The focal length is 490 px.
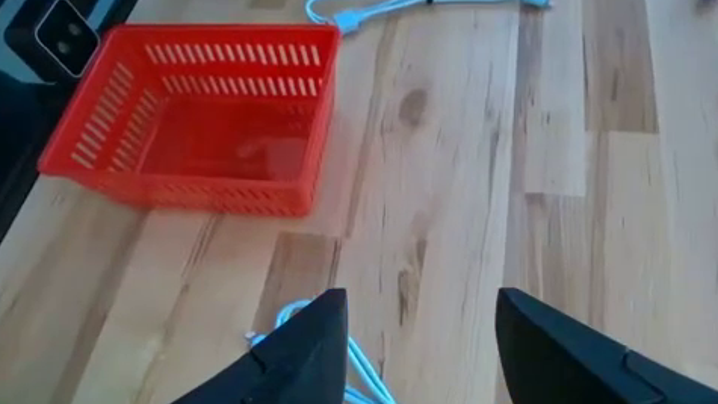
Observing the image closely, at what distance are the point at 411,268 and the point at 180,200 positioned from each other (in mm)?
142

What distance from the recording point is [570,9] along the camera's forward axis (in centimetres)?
35.5

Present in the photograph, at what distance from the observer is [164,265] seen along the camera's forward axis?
298mm

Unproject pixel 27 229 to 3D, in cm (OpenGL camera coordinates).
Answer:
(-21.4, -1.8, -32.5)

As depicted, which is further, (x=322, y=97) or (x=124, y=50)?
(x=124, y=50)

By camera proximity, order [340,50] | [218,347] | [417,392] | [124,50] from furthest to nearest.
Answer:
[340,50], [124,50], [218,347], [417,392]

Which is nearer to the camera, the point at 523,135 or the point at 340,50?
the point at 523,135

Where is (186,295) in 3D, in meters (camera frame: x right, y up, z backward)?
(-0.099, -0.055, -0.286)

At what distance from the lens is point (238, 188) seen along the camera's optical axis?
0.261 meters

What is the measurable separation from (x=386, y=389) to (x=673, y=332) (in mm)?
148

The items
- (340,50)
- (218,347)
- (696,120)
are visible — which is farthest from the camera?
(340,50)

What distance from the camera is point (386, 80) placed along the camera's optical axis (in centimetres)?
34.5

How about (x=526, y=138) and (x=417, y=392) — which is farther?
(x=526, y=138)

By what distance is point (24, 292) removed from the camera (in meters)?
0.303

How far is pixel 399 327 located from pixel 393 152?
4.47 inches

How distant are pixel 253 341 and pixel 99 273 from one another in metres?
0.112

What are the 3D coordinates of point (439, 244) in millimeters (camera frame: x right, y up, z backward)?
(46, -24, -279)

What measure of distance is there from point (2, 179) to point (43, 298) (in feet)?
0.349

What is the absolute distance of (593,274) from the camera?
0.841 ft

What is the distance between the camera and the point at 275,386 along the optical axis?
63 millimetres

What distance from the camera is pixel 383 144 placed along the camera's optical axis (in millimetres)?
319

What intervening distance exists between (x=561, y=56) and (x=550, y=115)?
0.052m

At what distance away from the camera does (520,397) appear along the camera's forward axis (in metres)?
0.089
